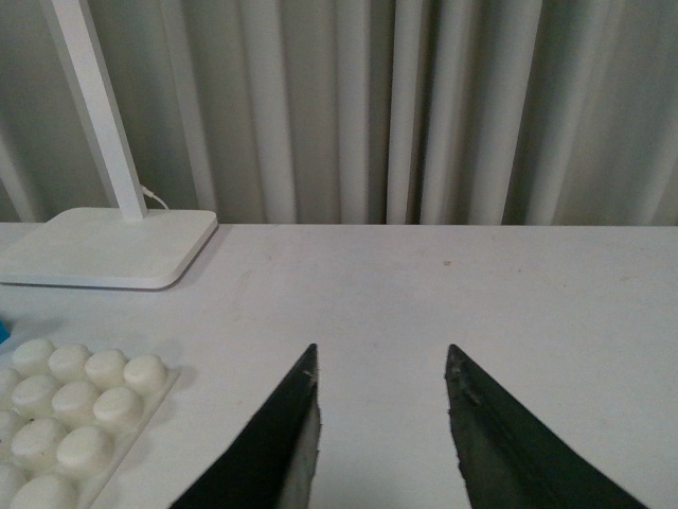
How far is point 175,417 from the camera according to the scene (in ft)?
0.950

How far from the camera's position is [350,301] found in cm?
39.8

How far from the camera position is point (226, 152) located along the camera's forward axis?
56.4 centimetres

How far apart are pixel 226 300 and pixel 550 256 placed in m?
0.347

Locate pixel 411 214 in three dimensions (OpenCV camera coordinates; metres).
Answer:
(0.099, -0.062, 0.583)

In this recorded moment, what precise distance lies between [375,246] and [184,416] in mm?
274

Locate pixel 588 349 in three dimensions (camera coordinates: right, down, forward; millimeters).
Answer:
(202, 73, 340)

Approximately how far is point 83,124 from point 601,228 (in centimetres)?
66.5

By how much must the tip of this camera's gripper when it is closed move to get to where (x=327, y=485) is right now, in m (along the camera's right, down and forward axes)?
(-0.015, 0.111, 0.148)

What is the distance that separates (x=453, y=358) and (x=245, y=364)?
265 mm

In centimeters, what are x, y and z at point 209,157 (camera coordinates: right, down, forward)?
(-17.3, -13.5, 55.8)

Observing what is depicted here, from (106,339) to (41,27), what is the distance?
0.398 m

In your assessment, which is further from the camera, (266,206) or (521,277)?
(266,206)

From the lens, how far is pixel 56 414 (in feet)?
0.872

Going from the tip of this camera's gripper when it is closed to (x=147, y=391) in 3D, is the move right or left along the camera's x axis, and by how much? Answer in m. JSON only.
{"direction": "left", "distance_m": 0.141}

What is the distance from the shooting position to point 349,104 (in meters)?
0.507

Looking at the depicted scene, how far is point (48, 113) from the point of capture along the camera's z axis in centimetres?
54.4

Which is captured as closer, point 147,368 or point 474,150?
point 147,368

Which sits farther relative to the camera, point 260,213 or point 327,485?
point 260,213

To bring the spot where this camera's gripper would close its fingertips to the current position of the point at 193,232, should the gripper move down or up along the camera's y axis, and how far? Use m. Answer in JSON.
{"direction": "up", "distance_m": 0.053}

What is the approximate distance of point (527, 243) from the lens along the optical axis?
485 mm

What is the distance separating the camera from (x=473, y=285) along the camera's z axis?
41.7 cm

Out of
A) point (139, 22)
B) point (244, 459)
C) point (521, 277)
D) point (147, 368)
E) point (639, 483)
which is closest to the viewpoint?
point (244, 459)

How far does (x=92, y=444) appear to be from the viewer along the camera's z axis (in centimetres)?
24.2

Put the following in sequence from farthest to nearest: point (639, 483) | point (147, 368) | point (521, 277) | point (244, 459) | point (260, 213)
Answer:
1. point (260, 213)
2. point (521, 277)
3. point (147, 368)
4. point (639, 483)
5. point (244, 459)

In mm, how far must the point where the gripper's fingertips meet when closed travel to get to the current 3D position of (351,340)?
257

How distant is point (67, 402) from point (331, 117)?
41.6 cm
